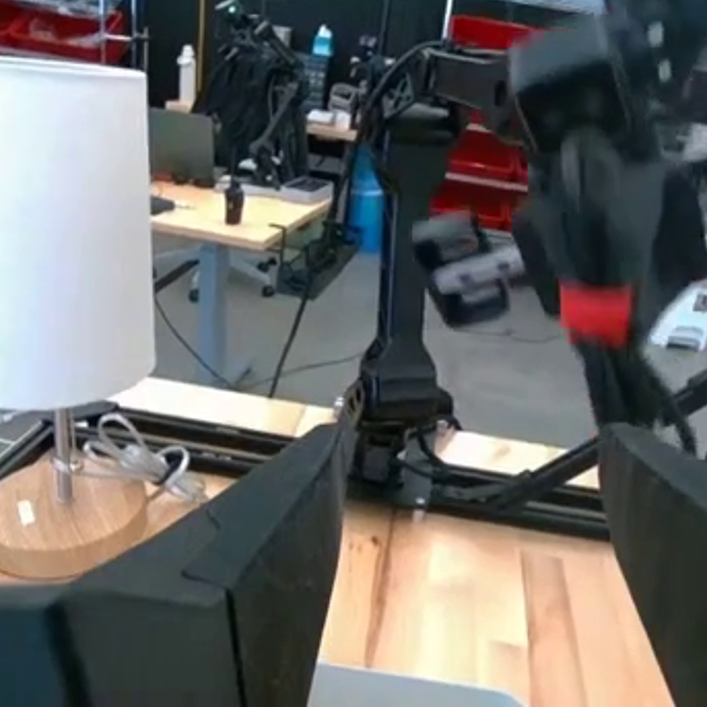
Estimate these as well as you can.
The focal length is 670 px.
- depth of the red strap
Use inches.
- 10.1in.
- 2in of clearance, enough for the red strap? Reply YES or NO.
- YES.
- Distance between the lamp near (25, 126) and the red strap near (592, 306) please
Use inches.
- 15.2in.
